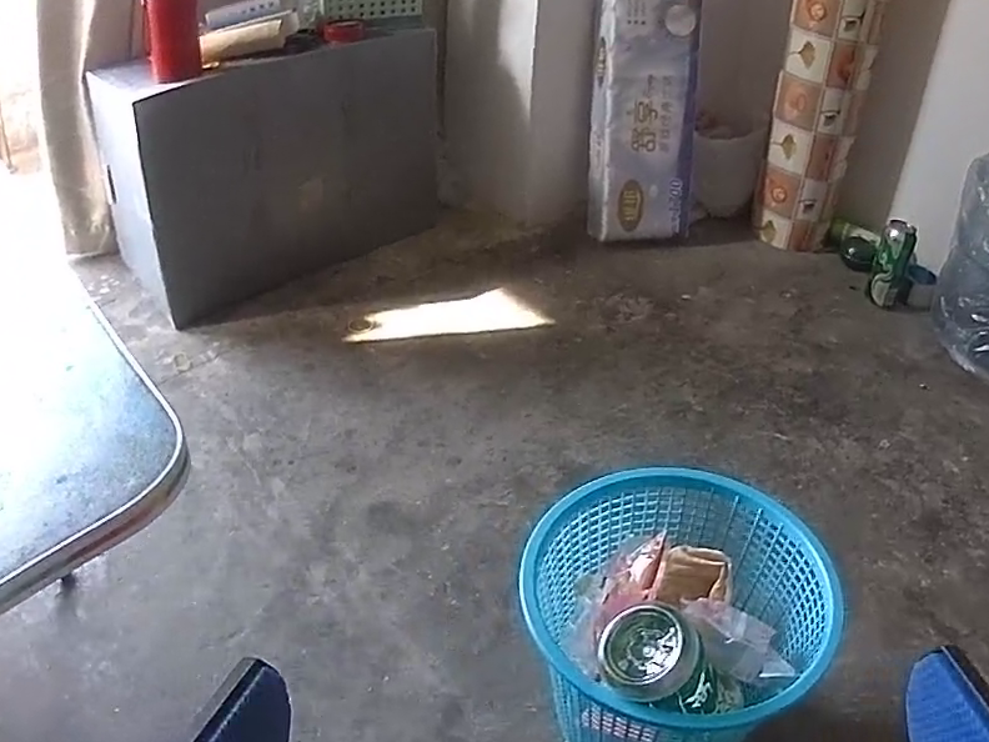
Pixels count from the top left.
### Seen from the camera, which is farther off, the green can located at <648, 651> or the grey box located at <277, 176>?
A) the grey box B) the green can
A

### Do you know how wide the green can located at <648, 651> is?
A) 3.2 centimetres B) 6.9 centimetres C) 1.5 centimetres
B

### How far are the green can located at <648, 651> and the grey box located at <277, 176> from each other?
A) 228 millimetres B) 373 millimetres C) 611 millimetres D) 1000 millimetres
D

